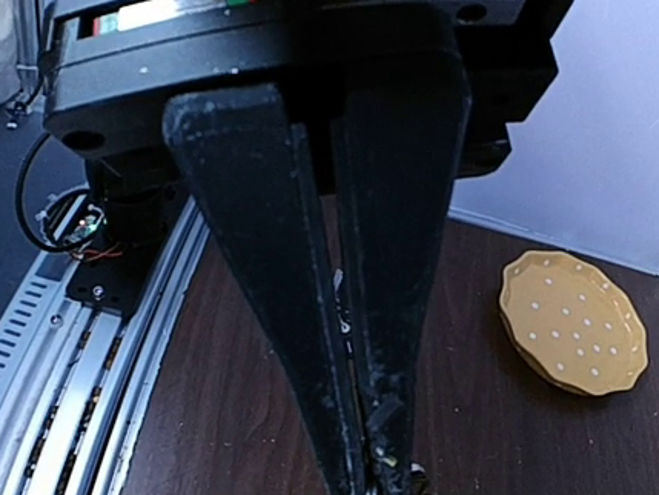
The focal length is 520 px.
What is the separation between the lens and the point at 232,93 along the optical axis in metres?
0.07

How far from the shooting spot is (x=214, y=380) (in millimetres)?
418

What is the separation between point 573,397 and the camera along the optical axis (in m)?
0.47

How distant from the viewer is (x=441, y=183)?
3.02 inches

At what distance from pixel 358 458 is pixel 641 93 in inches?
24.71

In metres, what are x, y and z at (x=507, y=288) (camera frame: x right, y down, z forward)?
(0.193, 0.044, 0.542)

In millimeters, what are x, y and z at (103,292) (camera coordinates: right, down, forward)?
(-203, 39, 439)

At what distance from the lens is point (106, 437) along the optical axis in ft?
1.19

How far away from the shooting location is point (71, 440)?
0.35 metres

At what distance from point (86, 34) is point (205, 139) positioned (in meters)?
0.03

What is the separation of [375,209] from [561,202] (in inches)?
26.35

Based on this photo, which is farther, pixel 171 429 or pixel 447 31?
pixel 171 429

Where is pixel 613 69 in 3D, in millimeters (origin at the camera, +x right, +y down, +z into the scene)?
(330, -213, 526)

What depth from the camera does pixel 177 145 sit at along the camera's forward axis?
2.95 inches

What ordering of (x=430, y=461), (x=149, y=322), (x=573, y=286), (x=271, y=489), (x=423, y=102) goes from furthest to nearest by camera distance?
(x=573, y=286) > (x=149, y=322) > (x=430, y=461) > (x=271, y=489) > (x=423, y=102)

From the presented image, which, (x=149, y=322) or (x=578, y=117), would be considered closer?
(x=149, y=322)

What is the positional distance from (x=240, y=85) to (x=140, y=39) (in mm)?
20

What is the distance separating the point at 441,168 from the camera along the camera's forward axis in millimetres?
76

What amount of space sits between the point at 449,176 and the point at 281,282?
3.0 cm

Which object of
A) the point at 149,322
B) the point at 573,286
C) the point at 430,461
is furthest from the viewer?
the point at 573,286

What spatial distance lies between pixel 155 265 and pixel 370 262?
440 mm

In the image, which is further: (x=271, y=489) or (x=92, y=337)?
(x=92, y=337)

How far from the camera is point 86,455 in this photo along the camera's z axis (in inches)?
13.74
